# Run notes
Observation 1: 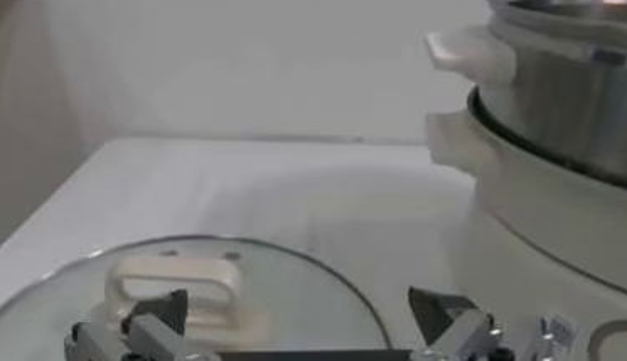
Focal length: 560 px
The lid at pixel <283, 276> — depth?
approx. 0.443 m
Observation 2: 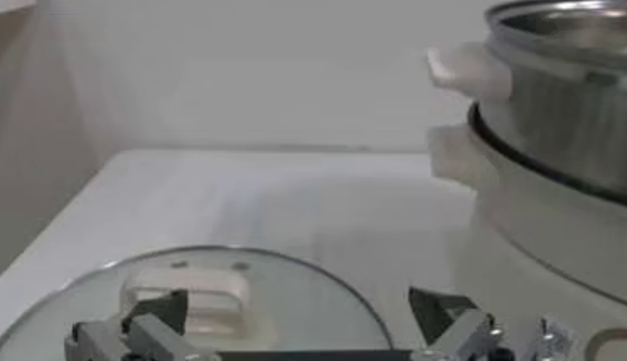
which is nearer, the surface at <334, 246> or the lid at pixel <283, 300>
the lid at pixel <283, 300>
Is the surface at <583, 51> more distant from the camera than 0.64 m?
no
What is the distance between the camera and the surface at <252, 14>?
approx. 0.675 m
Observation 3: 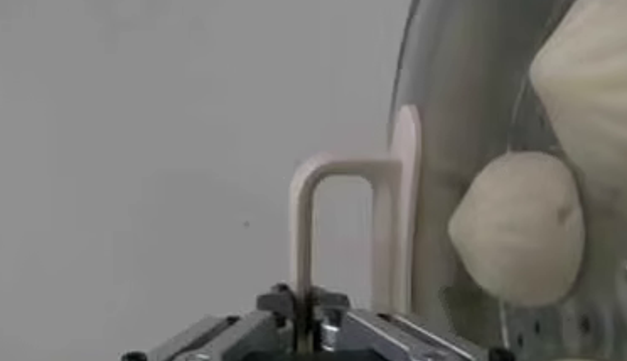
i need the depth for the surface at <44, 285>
approx. 0.547 m
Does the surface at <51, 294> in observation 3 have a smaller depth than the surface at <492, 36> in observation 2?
no
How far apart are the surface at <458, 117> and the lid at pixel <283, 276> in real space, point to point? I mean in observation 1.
approx. 0.180 m
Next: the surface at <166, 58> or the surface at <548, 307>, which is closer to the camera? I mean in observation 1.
the surface at <548, 307>
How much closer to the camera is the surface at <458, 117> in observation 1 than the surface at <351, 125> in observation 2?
0.333 m
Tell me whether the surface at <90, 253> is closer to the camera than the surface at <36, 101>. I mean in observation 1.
yes
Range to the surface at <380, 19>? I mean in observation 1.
approx. 0.664 m
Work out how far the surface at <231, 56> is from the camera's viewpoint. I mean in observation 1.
approx. 0.687 m
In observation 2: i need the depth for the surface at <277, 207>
approx. 0.595 m
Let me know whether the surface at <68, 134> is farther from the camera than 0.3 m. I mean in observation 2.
yes
